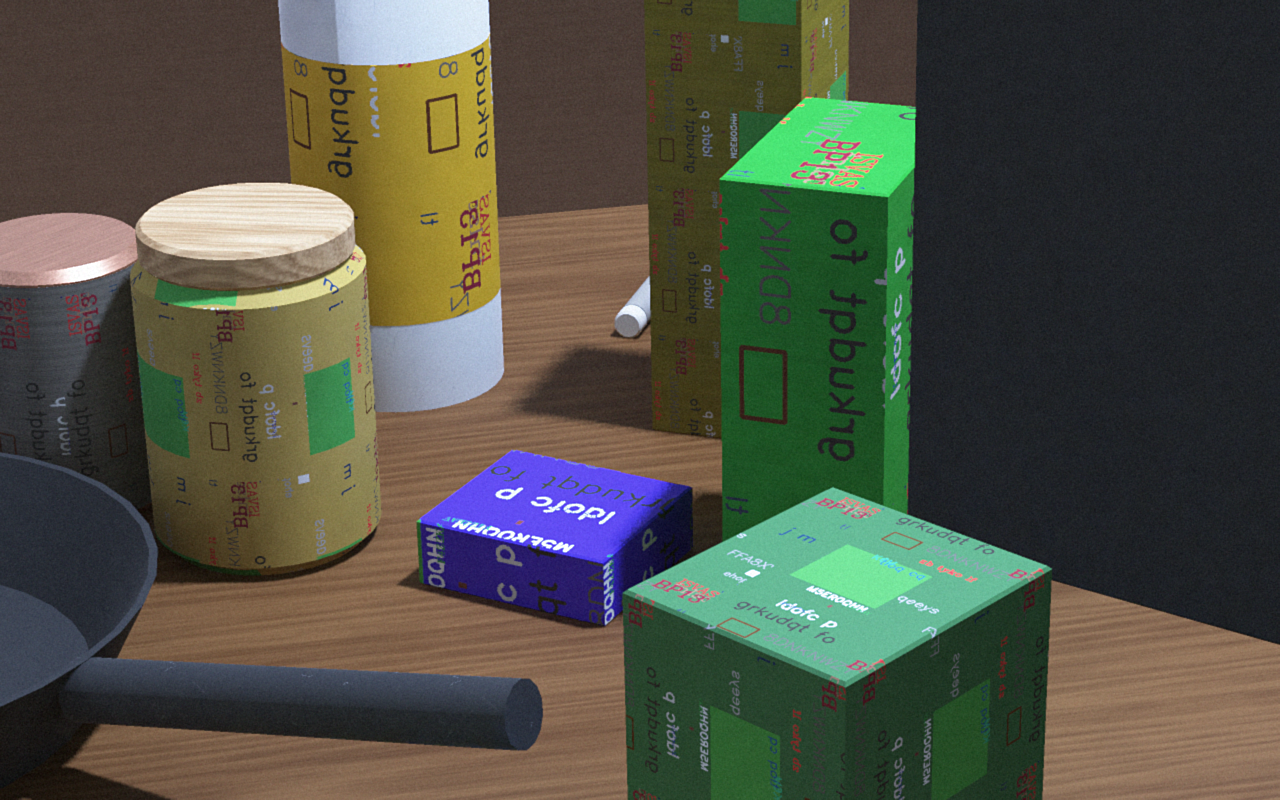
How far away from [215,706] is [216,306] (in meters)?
0.19

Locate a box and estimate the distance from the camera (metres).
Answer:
(817, 311), 0.989 metres

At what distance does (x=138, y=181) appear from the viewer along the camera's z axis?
4.22m

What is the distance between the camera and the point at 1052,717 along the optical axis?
97.0cm

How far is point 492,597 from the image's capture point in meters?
1.06

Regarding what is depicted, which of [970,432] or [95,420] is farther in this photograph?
[95,420]

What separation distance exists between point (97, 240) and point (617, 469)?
22.9 cm

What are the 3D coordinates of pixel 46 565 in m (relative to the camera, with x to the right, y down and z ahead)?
(-0.222, 0.062, 1.058)

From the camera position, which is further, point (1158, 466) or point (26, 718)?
point (26, 718)

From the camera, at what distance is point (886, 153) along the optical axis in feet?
3.29

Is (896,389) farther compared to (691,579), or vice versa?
(896,389)

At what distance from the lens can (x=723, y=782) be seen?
0.62m

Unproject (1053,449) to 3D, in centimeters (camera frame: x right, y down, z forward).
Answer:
(12.4, 1.5, 85.2)

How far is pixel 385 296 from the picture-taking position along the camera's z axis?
1.20m

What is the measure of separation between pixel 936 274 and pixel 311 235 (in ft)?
0.93

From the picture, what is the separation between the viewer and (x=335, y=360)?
1056mm

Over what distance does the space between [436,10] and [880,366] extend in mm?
280

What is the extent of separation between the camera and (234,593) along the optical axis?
1067 mm
